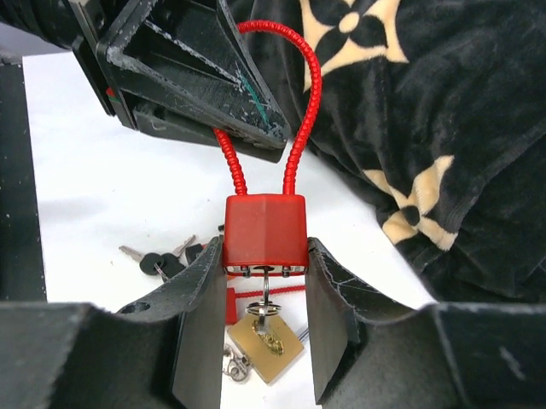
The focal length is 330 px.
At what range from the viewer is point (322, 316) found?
9.3cm

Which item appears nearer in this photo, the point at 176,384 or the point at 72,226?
the point at 176,384

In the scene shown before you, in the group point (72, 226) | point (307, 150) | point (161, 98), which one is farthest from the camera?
point (307, 150)

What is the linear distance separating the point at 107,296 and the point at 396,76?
35.3 cm

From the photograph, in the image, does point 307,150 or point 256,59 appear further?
point 307,150

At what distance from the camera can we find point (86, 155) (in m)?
0.406

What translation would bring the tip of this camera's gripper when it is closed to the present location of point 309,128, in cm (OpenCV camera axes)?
(1.9, -5.4, 1.2)

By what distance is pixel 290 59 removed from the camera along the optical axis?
0.377 meters

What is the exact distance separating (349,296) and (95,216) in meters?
0.348

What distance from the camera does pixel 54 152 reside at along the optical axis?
1.317 ft

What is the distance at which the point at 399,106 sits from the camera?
1.097 feet

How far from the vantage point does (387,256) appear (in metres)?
0.381

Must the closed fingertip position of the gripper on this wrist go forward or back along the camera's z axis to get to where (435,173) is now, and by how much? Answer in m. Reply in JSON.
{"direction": "forward", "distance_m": 0.174}

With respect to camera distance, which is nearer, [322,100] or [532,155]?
[532,155]

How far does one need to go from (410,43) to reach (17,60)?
56.2 centimetres

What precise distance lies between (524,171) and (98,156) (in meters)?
0.461

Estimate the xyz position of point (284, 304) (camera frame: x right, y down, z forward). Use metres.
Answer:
(0.012, 0.099, 0.331)

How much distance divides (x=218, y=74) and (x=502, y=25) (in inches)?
11.68

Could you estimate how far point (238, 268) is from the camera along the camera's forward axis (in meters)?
0.128

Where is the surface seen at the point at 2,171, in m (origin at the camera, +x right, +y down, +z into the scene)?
(-0.311, -0.039, 0.379)

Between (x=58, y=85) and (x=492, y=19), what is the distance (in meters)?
0.537

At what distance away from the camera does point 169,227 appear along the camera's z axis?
36.4 cm

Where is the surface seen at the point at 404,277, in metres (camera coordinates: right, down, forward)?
(0.147, 0.080, 0.369)

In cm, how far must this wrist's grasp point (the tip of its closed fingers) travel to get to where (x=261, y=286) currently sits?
19.9

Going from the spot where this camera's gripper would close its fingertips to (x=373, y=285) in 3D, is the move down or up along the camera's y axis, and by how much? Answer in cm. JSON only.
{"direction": "down", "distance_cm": 6.9}

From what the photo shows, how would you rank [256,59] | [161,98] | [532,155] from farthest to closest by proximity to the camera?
1. [256,59]
2. [532,155]
3. [161,98]

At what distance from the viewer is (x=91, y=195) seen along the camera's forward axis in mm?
373
